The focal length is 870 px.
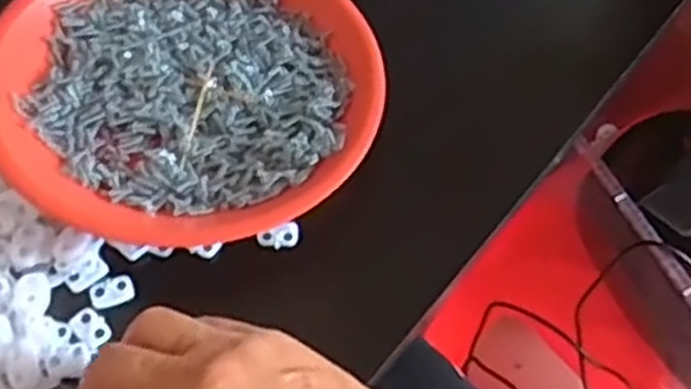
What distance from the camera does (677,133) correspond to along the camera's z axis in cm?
79.7

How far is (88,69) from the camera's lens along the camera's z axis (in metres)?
0.440

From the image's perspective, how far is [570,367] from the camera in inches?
27.25

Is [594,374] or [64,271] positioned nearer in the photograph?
[64,271]

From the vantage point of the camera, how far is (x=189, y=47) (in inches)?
17.82

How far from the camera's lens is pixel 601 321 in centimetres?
70.6

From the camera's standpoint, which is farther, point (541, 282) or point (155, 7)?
point (541, 282)

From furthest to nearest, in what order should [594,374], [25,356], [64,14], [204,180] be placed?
1. [594,374]
2. [64,14]
3. [204,180]
4. [25,356]

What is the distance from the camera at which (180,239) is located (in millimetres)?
392

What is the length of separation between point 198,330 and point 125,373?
0.031m

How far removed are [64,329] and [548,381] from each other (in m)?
0.439

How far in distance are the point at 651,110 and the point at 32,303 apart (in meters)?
0.663

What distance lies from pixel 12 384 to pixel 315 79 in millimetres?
205

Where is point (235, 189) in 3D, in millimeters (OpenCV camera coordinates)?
(-52, -2, 409)

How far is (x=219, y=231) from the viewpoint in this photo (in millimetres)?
399

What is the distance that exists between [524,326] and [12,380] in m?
0.449

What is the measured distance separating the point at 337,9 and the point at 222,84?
7.6 cm

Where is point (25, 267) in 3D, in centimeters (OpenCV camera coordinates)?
(-14.4, 3.3, 38.9)

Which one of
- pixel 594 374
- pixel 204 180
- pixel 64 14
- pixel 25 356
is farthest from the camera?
pixel 594 374

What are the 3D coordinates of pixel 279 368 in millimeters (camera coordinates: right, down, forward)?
(-24, 64, 318)

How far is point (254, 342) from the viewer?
0.321m

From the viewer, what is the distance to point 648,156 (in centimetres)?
80.7

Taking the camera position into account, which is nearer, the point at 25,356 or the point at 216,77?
the point at 25,356
